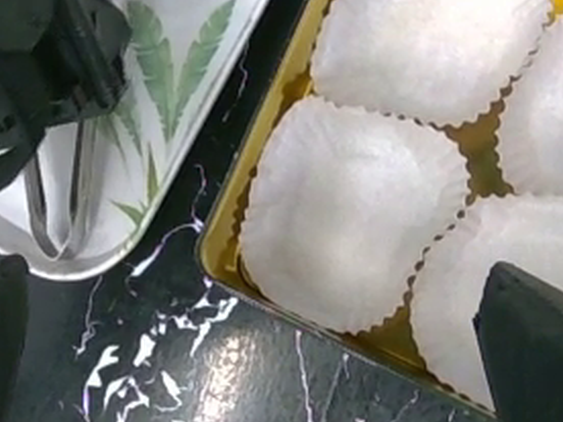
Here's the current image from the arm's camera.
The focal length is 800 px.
Input: How far back from the lens is the spot at pixel (223, 333)? Measure in cm. Tell me briefly.
Output: Roughly 34.9 centimeters.
Input: The spot at pixel (343, 139) and the spot at pixel (92, 298): which of them is farther from the lens? Tell me briefly.
Output: That would be the spot at pixel (92, 298).
Input: Report the depth value at the spot at pixel (37, 251). Measure in cm. Tell me briefly.
Output: Close to 37.5 centimeters.
Input: Which is closer to the camera if you compare the spot at pixel (54, 351) and the spot at pixel (345, 157)? Tell me briefly.
Output: The spot at pixel (345, 157), it seems.
